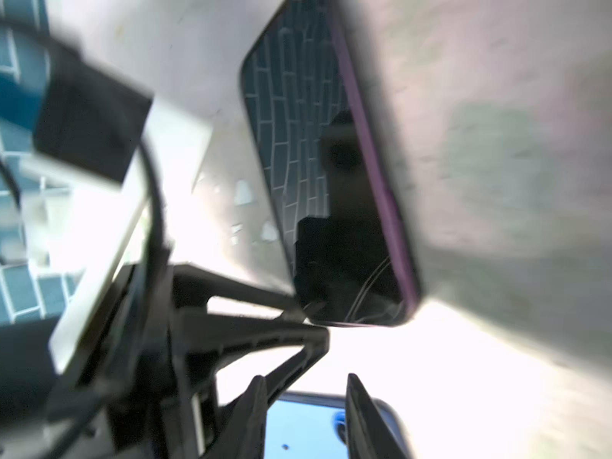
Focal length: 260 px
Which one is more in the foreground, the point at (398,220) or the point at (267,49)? The point at (398,220).
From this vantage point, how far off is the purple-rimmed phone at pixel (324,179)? 138 millimeters.
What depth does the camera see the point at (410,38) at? 108 millimeters.
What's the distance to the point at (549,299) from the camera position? 93 millimeters.
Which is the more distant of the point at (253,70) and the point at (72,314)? The point at (253,70).
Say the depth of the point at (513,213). 96 millimeters.
